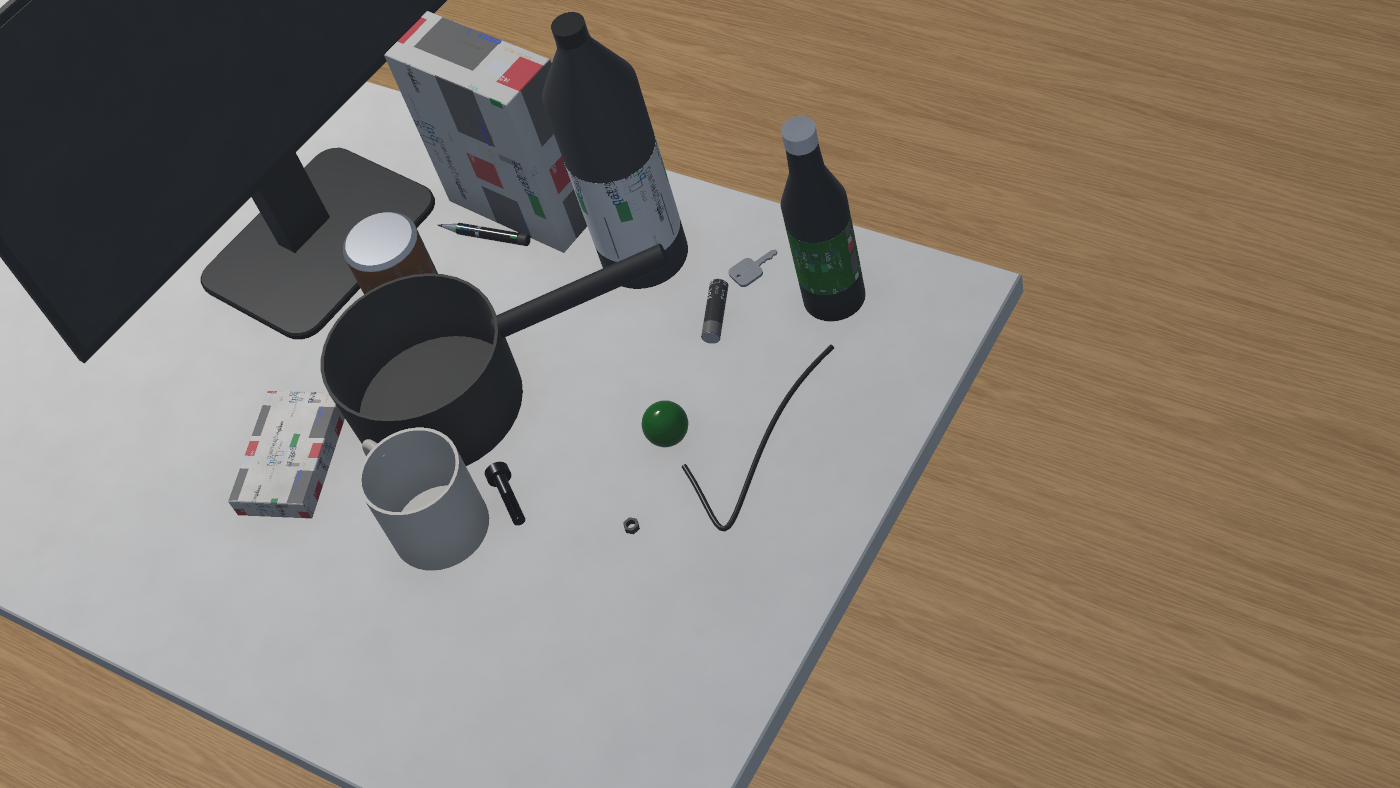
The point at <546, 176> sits 1.8 m from the camera.
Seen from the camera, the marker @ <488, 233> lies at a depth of 1.9 m.
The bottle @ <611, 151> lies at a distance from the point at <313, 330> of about 0.4 m.
